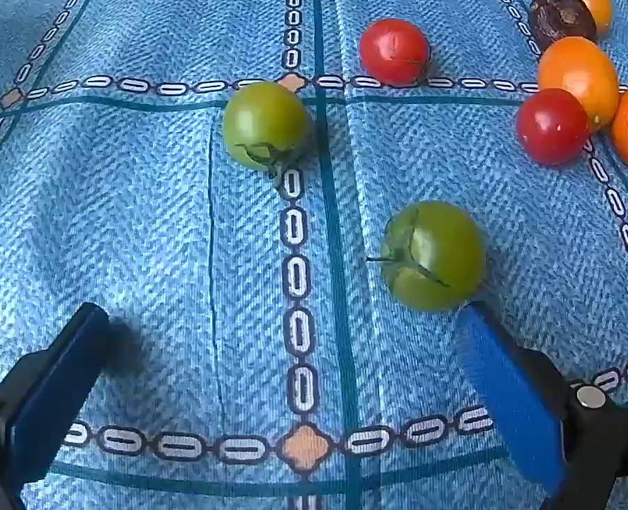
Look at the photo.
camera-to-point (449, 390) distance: 4.3 inches
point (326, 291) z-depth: 4.8 inches
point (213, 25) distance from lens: 6.9 inches
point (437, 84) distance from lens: 6.4 inches
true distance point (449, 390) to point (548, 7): 7.4 inches
